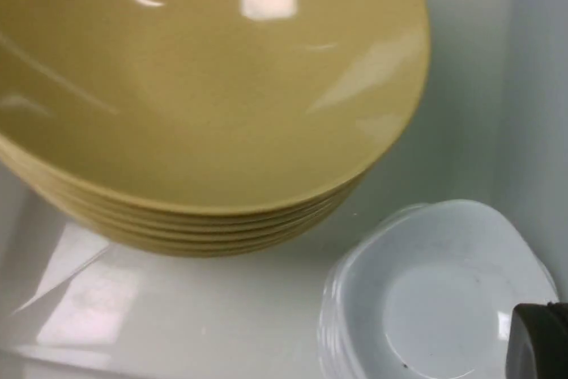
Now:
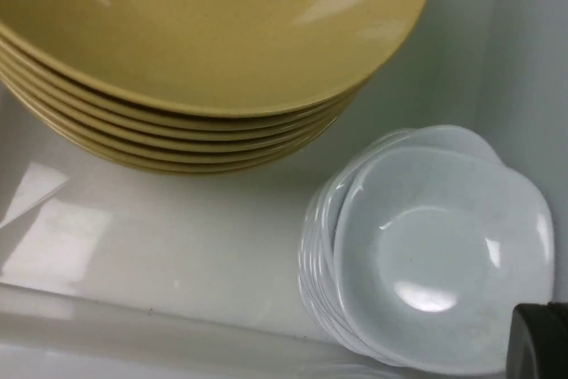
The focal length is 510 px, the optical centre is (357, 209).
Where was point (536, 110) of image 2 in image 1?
[552, 175]
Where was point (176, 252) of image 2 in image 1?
[197, 325]
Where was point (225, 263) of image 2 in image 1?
[244, 334]
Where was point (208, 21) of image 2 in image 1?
[224, 109]
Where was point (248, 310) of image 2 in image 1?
out of view
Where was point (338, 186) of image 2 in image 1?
[349, 261]
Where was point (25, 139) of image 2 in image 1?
[59, 218]
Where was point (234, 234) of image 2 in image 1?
[254, 305]
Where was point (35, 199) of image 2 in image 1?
[66, 276]
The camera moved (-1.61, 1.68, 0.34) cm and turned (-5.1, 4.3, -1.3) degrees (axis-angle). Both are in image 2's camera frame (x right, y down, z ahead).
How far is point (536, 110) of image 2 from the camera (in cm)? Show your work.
In image 1: (552, 175)
Lens distortion: small
Corrected for the turn = (552, 175) rotated by (5.1, -4.3, 1.3) degrees = (512, 134)
Disparity in x = 512 - 536 = -24 px
Pixels from centre = 512 - 357 = 155 px
Depth = (focal length · move right - pixels from centre · move ahead) / disparity = (510 · (-1.61) - 155 · 0.34) / (-24) = (-821.1 - 52.7) / (-24) = -873.8 / (-24) = 36.4 cm
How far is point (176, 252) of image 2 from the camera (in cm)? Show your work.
In image 1: (197, 325)
Lens distortion: small
Corrected for the turn = (197, 325) rotated by (5.1, -4.3, 1.3) degrees = (155, 276)
Disparity in y = 276 - 252 = 24 px
Pixels from centre = 276 - 209 = 67 px
Depth = (focal length · move down - pixels from centre · move ahead) / disparity = (510 · 1.68 - 67 · 0.34) / 24 = (856.8 - 22.78) / 24 = 834.02 / 24 = 34.8 cm
